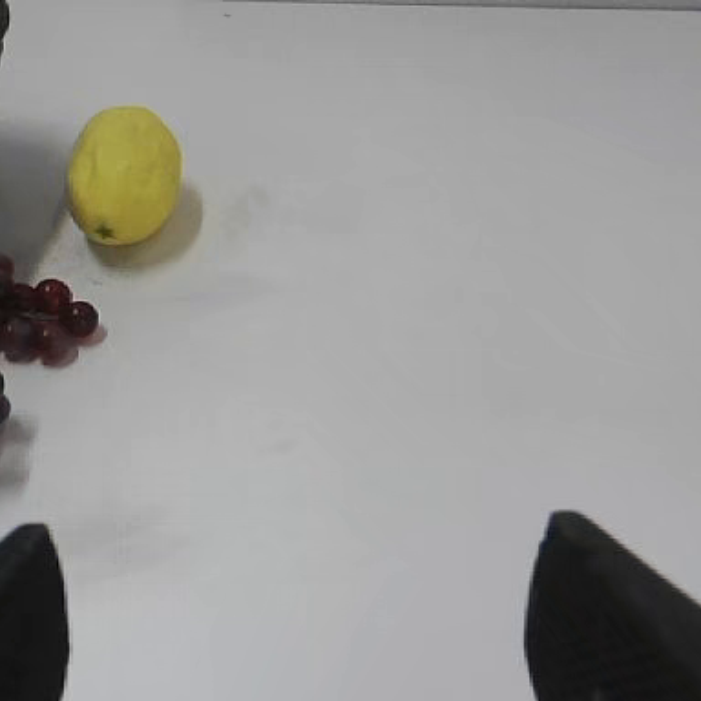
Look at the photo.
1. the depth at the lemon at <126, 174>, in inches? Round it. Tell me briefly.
The estimated depth of the lemon at <126, 174> from the camera is 18 in.
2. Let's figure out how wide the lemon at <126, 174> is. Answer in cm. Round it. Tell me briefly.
A gripper closing on the lemon at <126, 174> needs an opening of about 6 cm.
